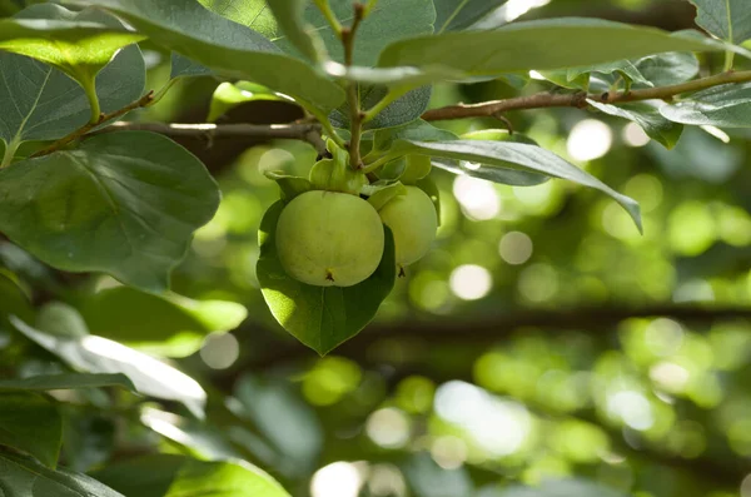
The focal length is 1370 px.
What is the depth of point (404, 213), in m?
0.565
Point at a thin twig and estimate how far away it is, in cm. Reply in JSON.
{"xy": [230, 132], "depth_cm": 62.6}
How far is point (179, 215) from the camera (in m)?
0.494
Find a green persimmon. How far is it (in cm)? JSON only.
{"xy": [329, 239], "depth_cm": 52.8}
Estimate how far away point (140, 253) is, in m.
0.480
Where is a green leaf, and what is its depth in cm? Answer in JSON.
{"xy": [536, 45], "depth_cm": 45.4}
